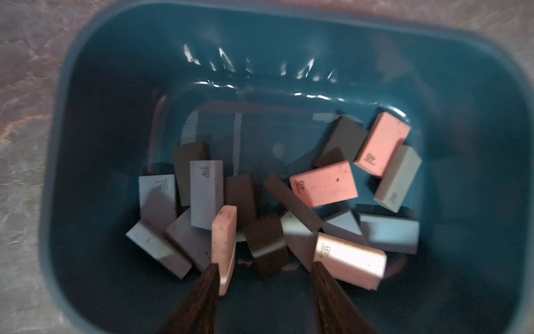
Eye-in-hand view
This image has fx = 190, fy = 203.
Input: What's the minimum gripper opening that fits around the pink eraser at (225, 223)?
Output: 15 millimeters
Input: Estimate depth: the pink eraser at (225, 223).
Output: 110 millimeters
